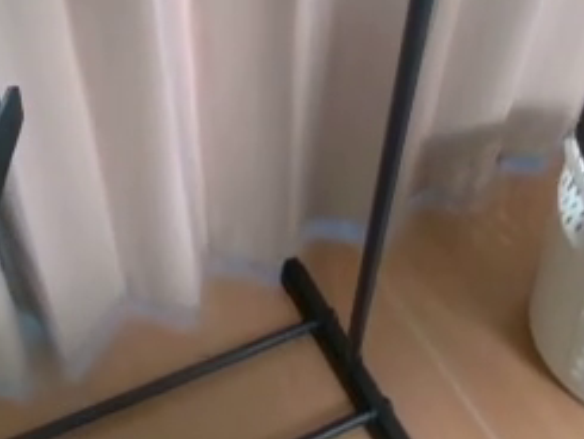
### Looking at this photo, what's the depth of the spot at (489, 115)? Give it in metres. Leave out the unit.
1.28

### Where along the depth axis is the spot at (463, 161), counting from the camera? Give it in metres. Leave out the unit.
1.36

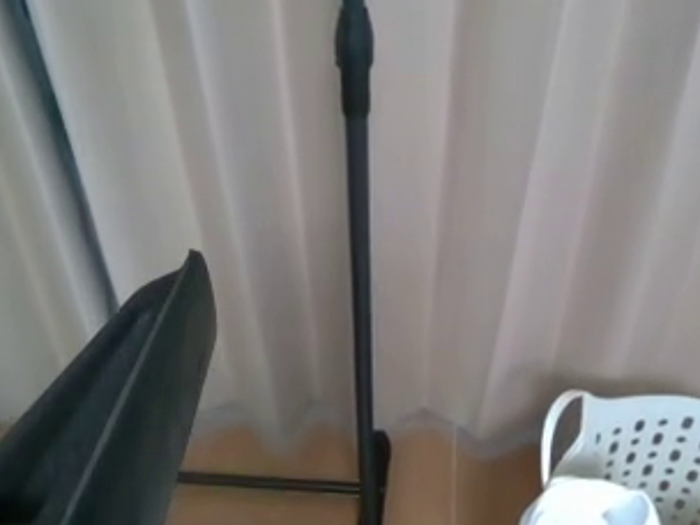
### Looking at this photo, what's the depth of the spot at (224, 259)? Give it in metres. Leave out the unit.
1.11

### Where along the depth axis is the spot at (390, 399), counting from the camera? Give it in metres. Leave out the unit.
1.31

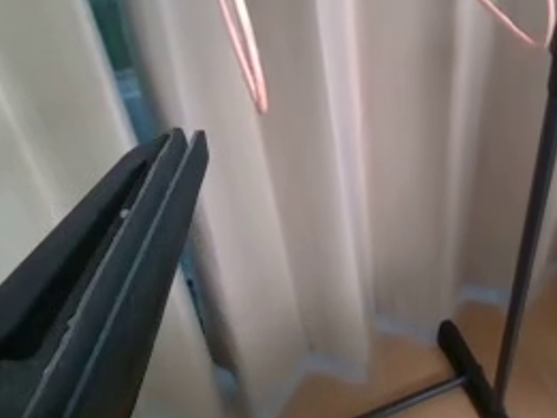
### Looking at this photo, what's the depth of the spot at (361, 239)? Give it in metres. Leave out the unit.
1.12

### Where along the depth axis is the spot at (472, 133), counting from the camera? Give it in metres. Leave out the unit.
1.07

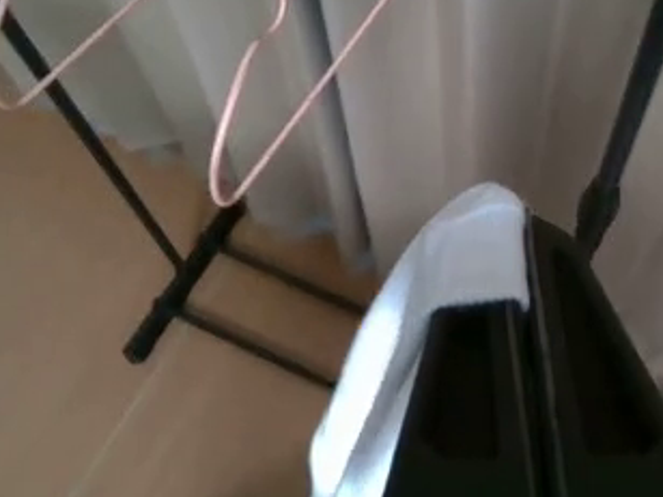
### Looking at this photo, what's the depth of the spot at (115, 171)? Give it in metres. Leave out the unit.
1.20

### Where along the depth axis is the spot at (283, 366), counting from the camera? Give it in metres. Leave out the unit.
1.42

